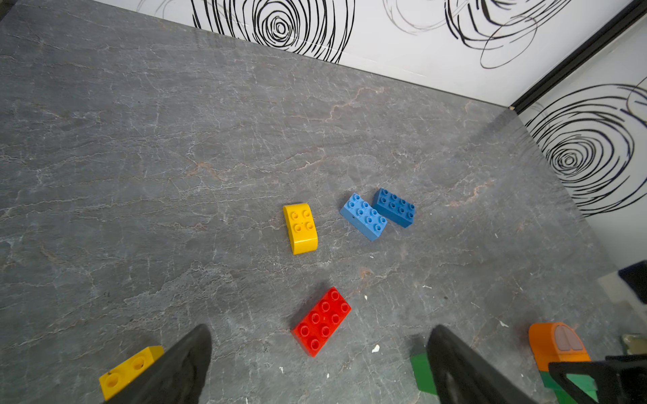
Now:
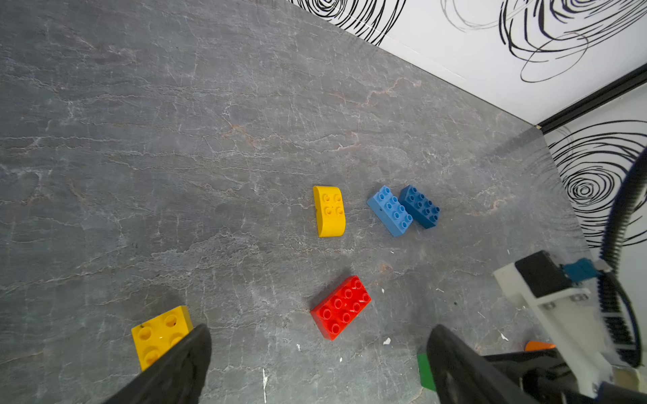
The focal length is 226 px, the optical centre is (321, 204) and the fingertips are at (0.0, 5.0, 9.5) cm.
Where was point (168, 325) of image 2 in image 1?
[136, 368]
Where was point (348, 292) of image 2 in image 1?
[325, 304]
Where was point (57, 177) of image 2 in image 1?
[28, 242]
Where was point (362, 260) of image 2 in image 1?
[341, 270]
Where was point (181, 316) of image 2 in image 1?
[150, 356]
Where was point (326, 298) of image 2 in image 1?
[305, 315]
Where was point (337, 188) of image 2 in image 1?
[306, 203]
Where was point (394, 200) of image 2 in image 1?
[365, 205]
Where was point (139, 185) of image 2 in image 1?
[108, 235]
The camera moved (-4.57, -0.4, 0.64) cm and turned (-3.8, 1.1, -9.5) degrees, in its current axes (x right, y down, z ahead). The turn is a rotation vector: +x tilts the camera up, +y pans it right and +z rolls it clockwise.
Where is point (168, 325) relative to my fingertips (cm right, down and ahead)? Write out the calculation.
In image 1: (136, 368)
Lens distortion: small
Corrected for the turn = (136, 368) rotated by (3.8, -1.1, 9.5) degrees = (113, 317)
Shift in x = 113 - 168 = -55 px
Pixels from centre = 113 - 321 = -208 px
Depth = (focal length * move right - pixels from centre * move ahead) / shift = (226 * (-4.57) - (-208) * 0.64) / (-55) = (-1032.82 - (-133.12)) / (-55) = -899.7 / (-55) = 16.4 cm
Right of the camera ~ -11.1 cm
Down from the camera ~ 8.3 cm
From the fingertips = (right, down, depth) - fingertips = (-11.1, 8.3, 16.4) - (0.0, 5.0, 9.5) = (-11.1, 3.3, 6.9) cm
Would closing now pinch that exact spot? no
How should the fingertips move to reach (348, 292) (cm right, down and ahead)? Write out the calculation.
In image 1: (325, 304)
Lens distortion: small
Corrected for the turn = (325, 304) rotated by (3.8, -1.1, 9.5) degrees = (306, 286)
Shift in x = 306 - 348 = -42 px
Pixels from centre = 306 - 321 = -15 px
Depth = (focal length * move right - pixels from centre * move ahead) / shift = (226 * (-4.57) - (-15) * 0.64) / (-42) = (-1032.82 - (-9.6)) / (-42) = -1023.22 / (-42) = 24.4 cm
Right of the camera ~ 2.9 cm
Down from the camera ~ 8.8 cm
From the fingertips = (right, down, depth) - fingertips = (2.9, 8.8, 24.4) - (0.0, 5.0, 9.5) = (2.9, 3.8, 14.9) cm
Would closing now pinch that exact spot? no
